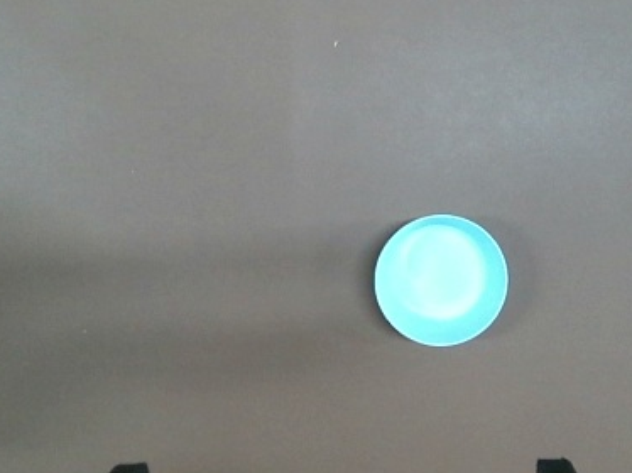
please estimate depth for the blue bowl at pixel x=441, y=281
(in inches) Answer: 24.0 in
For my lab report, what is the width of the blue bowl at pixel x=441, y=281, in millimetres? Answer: 123 mm
